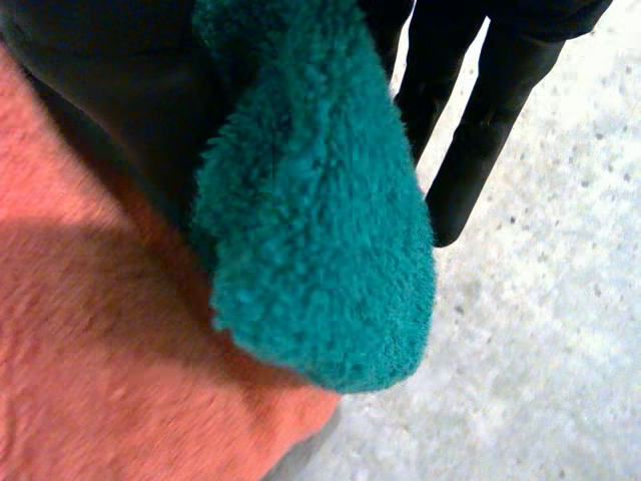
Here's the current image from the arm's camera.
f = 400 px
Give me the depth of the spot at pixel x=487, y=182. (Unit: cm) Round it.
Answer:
Somewhere near 55 cm.
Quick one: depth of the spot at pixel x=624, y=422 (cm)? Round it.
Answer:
Roughly 48 cm from the viewpoint.
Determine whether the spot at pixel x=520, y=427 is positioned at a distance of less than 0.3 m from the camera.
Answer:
no
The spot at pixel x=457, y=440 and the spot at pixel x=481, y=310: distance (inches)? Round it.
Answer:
About 7 in, straight-line.
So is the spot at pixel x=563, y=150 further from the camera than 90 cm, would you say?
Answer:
no
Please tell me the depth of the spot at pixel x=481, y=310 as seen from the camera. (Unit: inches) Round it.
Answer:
21 in from the camera.
